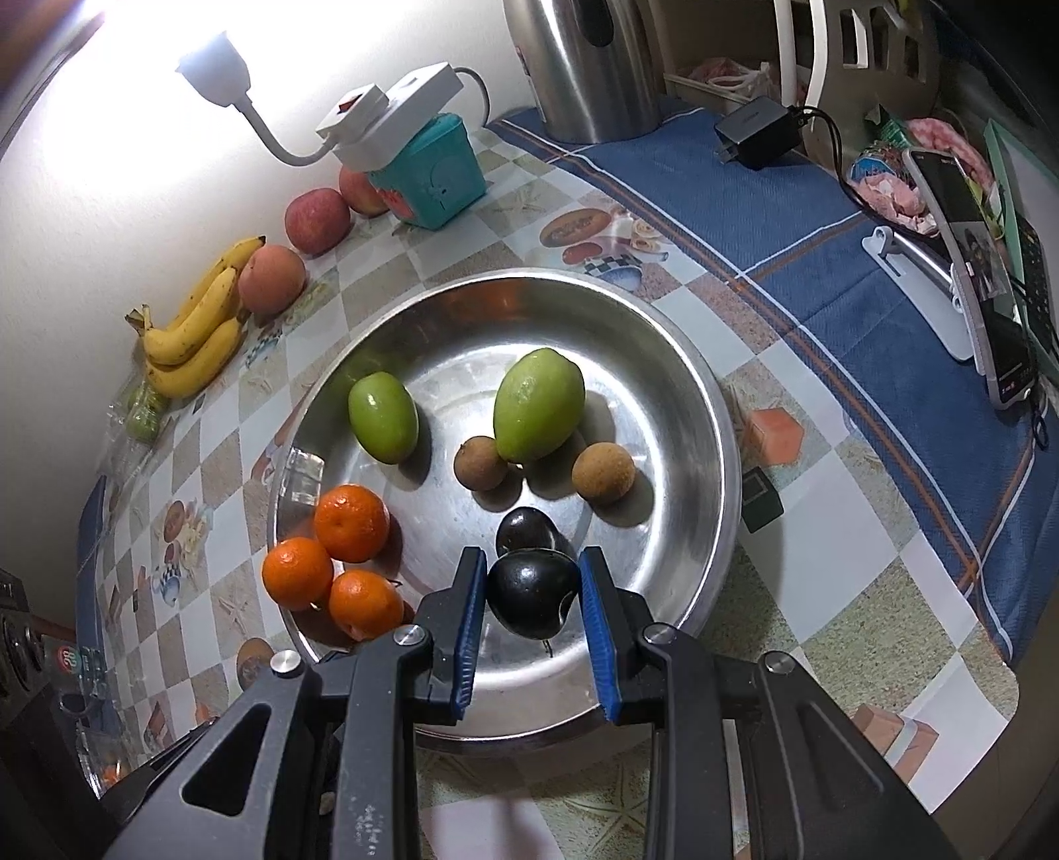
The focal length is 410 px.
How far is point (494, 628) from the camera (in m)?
0.168
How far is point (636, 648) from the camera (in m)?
0.076
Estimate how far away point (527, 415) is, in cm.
16.8
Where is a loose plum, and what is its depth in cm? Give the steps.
Location: (522, 529)
Edge pixels: (496, 532), (557, 530)
Span in pixels = √((557 - 496)² + (532 - 530)²) = 61 px
Real span ≈ 2.5 cm
Depth = focal length · real span / span in pixels = 410 · 2.5 / 61 = 16.8 cm
